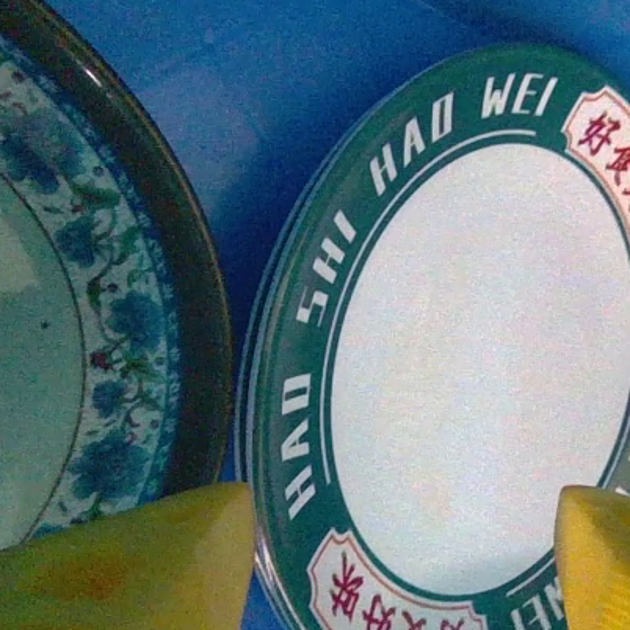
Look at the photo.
Pushing the green-rimmed plate near (474,334) rightward: does that bring it nearer the image centre?
1) no
2) yes
-> 1
One statement says the green-rimmed plate near (474,334) is right of the image centre; another says it is left. Which should be rejected, the second or the first?
1) the first
2) the second
-> 2
